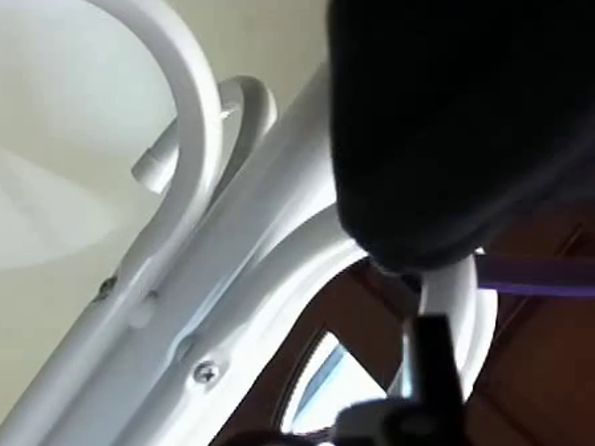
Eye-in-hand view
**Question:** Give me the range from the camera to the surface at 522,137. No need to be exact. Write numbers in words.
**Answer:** one hundred sixty-seven millimetres

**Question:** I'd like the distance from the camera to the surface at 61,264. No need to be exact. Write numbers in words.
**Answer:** one thousand six hundred fifteen millimetres

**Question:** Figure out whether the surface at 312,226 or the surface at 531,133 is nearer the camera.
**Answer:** the surface at 531,133

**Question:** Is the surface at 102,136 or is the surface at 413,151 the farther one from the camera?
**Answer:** the surface at 102,136

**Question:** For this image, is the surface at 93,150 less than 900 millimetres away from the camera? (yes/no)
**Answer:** no

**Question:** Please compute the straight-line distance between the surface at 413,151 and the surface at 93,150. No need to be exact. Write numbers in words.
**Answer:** one thousand four hundred thirteen millimetres

